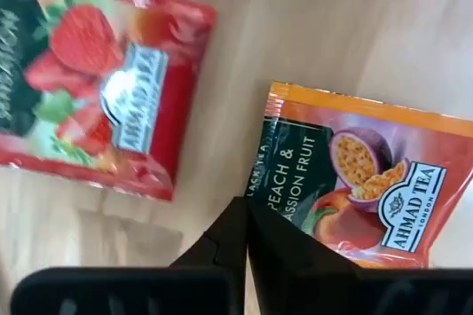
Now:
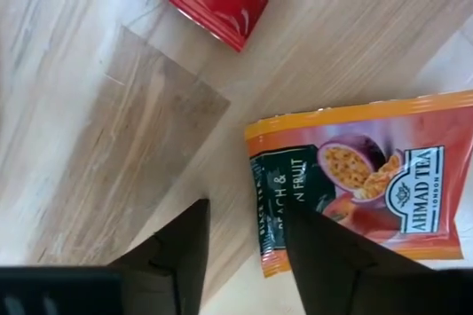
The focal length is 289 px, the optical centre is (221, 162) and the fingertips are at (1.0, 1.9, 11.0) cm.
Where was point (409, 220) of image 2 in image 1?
[393, 233]
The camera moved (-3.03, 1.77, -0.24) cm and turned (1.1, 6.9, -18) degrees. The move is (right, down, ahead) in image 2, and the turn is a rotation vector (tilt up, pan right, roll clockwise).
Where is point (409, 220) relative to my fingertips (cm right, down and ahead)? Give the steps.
Same point in image 1: (393, 233)
Lens distortion: small
With the camera's turn undone = (393, 233) rotated by (-1.1, -6.9, 18) degrees = (321, 277)
Parallax in x = 321 − 409 = -88 px
Pixels from centre = 321 − 221 = 100 px
Depth = (focal length × move right − pixels from centre × move ahead) / parallax = (289 × (-3.03) − 100 × (-0.24)) / (-88) = (-875.67 − (-24)) / (-88) = -851.67 / (-88) = 9.7 cm
Right of the camera = (x − centre x) × depth / focal length = (409 − 221) × 9.7 / 289 = 6.3 cm
Down from the camera = (y − centre y) × depth / focal length = (220 − 162) × 9.7 / 289 = 1.9 cm
Offset = (right, down, depth) − fingertips = (6.3, 1.9, 9.7) − (1.0, 1.9, 11.0) = (5.3, 0.0, -1.3) cm
Between the fingers? no
